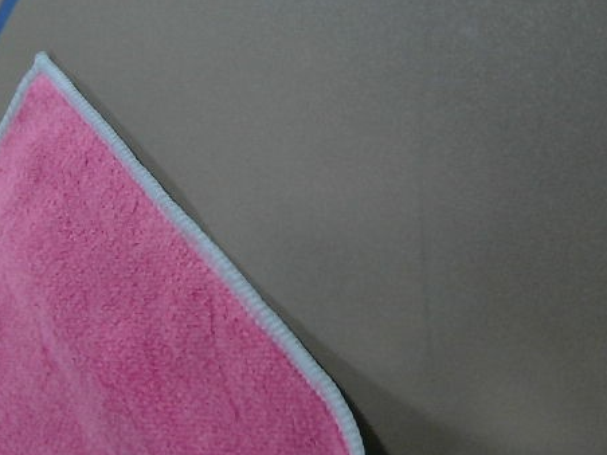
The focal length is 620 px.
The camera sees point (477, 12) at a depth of 6.7 inches.
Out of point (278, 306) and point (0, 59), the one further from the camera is point (0, 59).
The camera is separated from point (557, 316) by 6.1 inches.
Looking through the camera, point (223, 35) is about 8.6 inches away.
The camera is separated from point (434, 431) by 6.7 inches.
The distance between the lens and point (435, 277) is 6.8 inches.
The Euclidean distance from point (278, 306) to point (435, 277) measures 2.1 inches.
